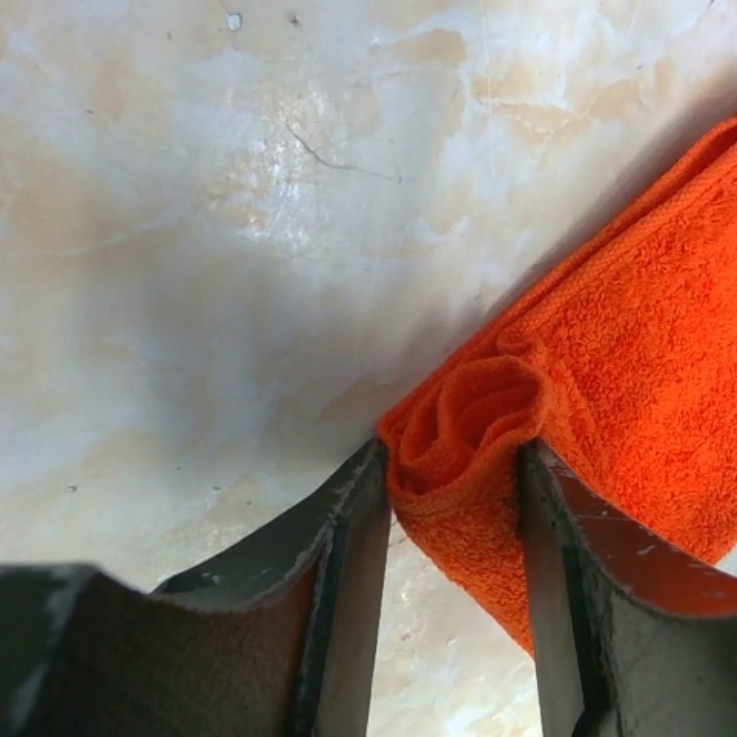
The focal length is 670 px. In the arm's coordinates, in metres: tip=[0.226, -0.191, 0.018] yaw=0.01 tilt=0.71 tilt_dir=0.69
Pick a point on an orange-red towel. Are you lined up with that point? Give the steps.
Orange-red towel: pixel (700, 346)
Going straight down, the gripper lands at: (451, 454)
Gap right in the picture ≈ 0.081 m
Gap up in the picture ≈ 0.008 m
Picture right, in the arm's axes = (cos(yaw), sin(yaw)) = (cos(0.01), sin(0.01)) = (1.000, 0.010)
Picture up, in the arm's axes = (-sin(yaw), cos(yaw)) = (-0.010, 1.000)
Move = gap right × picture right + gap up × picture up = 0.081 × (1.000, 0.010) + 0.008 × (-0.010, 1.000) = (0.081, 0.009) m
Target = tip + move = (0.226, -0.191) + (0.081, 0.009) = (0.307, -0.182) m
Length of the move = √(0.081² + 0.009²) = 0.081 m
Lined up (within 0.02 m)? 0.081 ≥ 0.02, so no
